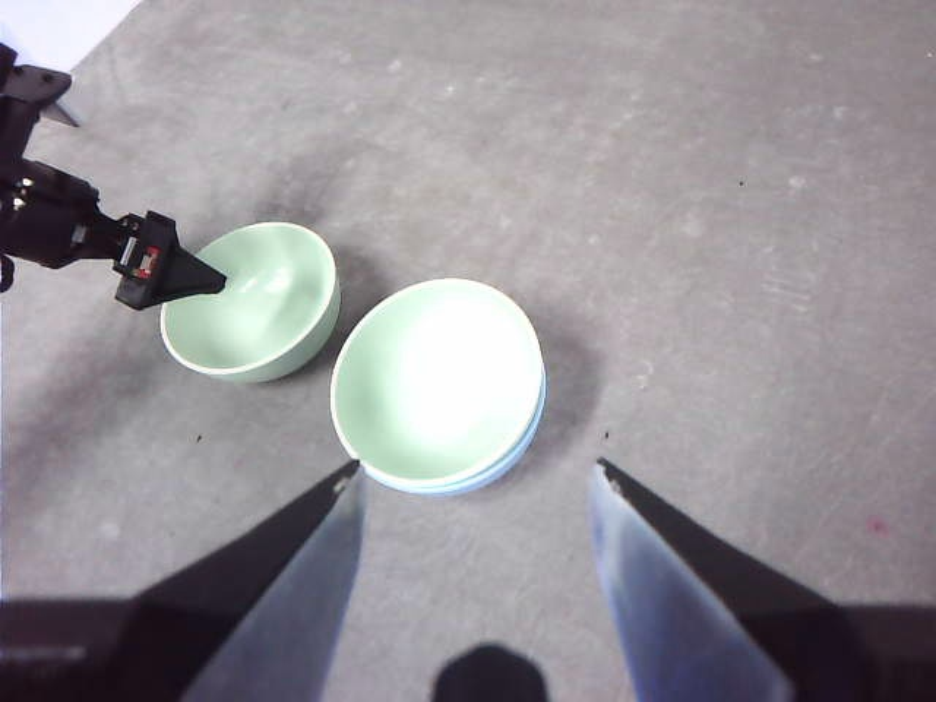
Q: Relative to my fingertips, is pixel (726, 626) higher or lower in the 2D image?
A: In the 2D image, pixel (726, 626) appears lower than the fingertips.
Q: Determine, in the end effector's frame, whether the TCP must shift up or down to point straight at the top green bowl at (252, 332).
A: Go down.
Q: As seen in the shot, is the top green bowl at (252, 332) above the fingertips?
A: Yes.
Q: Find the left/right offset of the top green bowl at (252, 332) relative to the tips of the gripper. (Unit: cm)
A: Something like 18.1 centimetres to the left.
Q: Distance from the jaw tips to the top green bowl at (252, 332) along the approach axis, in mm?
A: 382 millimetres more.
